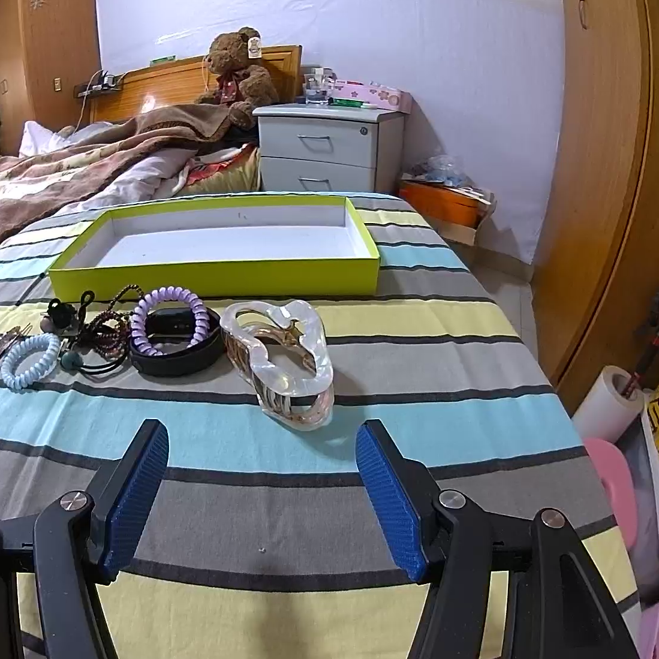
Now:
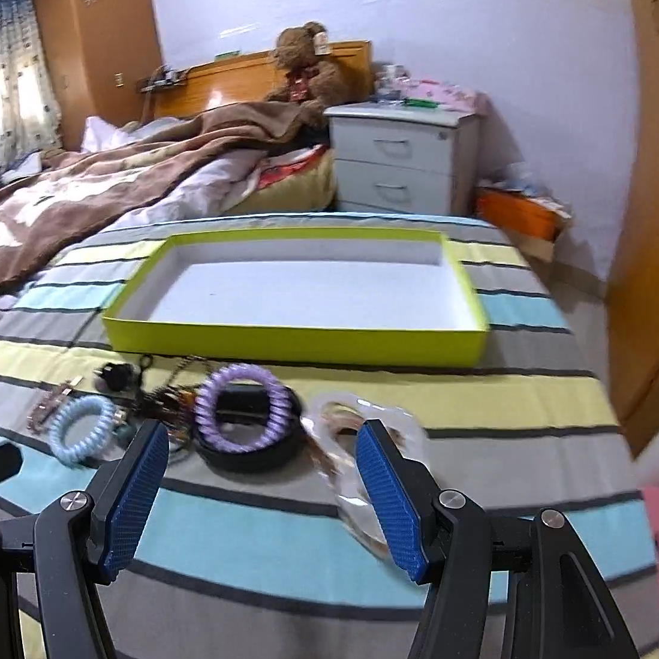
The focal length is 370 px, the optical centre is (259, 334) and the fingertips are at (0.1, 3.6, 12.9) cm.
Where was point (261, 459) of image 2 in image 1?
[187, 362]
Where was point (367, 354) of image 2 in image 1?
[278, 287]
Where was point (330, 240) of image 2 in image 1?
[247, 207]
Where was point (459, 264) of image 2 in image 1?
[363, 224]
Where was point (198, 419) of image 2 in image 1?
[132, 334]
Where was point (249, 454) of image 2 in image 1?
[175, 356]
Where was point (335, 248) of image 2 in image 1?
[252, 215]
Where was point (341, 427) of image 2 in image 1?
[254, 333]
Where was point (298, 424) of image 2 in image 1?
[216, 330]
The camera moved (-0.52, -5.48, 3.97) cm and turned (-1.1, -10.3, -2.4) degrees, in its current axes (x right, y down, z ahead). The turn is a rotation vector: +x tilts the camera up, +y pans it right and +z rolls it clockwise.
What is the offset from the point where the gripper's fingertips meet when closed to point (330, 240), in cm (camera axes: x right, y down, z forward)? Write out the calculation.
In image 1: (247, 207)
Lens distortion: small
Corrected for the turn = (247, 207) rotated by (1.1, 10.3, 2.4) degrees = (320, 198)
Disparity in y = 198 − 240 = -42 px
Pixels from centre = 198 − 334 = -136 px
Depth = (focal length × move down − pixels from centre × move ahead) / disparity = (370 × (-5.48) − (-136) × 3.97) / (-42) = (-2027.6 − (-539.92)) / (-42) = -1487.68 / (-42) = 35.4 cm
Right of the camera ≈ 7.0 cm
Down from the camera ≈ -9.4 cm
From the fingertips = (right, down, depth) − fingertips = (7.0, -9.4, 35.4) − (0.1, 3.6, 12.9) = (6.9, -13.0, 22.5) cm
If I closed now, would that point be between the fingertips? no
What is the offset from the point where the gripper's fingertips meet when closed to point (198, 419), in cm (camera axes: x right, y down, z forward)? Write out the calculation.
In image 1: (132, 334)
Lens distortion: small
Corrected for the turn = (132, 334) rotated by (1.1, 10.3, 2.4) degrees = (203, 323)
Disparity in y = 323 − 419 = -96 px
Pixels from centre = 323 − 334 = -11 px
Depth = (focal length × move down − pixels from centre × move ahead) / disparity = (370 × (-5.48) − (-11) × 3.97) / (-96) = (-2027.6 − (-43.67)) / (-96) = -1983.93 / (-96) = 20.7 cm
Right of the camera ≈ -3.5 cm
Down from the camera ≈ 4.9 cm
From the fingertips = (right, down, depth) − fingertips = (-3.5, 4.9, 20.7) − (0.1, 3.6, 12.9) = (-3.6, 1.3, 7.8) cm
If I closed now, would that point be between the fingertips? no
